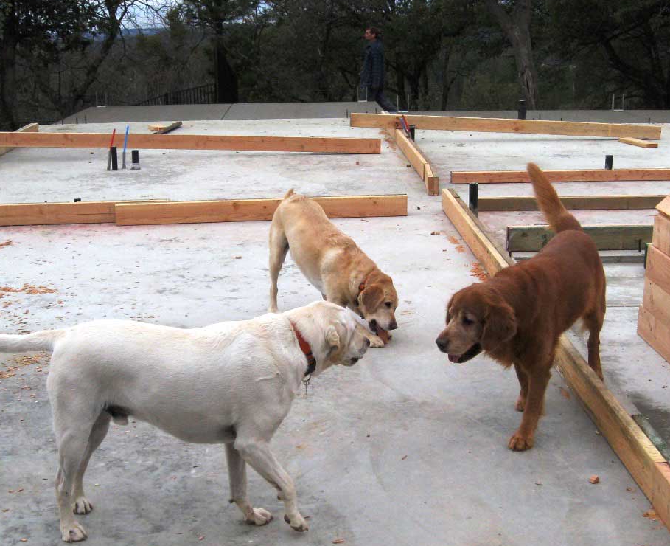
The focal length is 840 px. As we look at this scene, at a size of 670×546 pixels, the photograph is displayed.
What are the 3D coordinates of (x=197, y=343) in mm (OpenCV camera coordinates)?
(-640, 327, 3913)

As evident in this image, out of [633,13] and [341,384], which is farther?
[633,13]

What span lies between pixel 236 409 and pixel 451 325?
55.1 inches

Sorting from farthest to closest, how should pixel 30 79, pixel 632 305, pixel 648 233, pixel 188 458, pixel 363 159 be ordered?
pixel 30 79, pixel 363 159, pixel 648 233, pixel 632 305, pixel 188 458

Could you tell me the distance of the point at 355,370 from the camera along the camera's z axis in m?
5.95

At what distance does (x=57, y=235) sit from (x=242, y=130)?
8.98m

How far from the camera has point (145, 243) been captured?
30.5 ft

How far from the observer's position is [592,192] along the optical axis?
38.5ft

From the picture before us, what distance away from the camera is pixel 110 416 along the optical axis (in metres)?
3.98

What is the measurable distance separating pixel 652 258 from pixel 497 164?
802 cm

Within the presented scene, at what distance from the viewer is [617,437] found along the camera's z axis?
462cm

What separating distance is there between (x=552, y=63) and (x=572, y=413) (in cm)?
3282

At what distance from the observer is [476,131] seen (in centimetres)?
1768

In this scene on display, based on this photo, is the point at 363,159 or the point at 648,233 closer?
the point at 648,233

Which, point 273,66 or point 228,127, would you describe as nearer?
point 228,127

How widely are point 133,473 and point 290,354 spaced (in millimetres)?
1277

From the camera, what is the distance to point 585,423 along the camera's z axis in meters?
5.05

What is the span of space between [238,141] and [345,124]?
15.7 ft

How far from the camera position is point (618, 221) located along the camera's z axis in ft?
32.8

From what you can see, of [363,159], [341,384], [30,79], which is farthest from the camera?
[30,79]

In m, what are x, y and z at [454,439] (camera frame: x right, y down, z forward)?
(0.70, 0.98, 4.93)

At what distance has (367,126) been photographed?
18.3m

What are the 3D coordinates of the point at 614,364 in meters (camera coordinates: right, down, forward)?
(2.04, 0.67, 6.11)
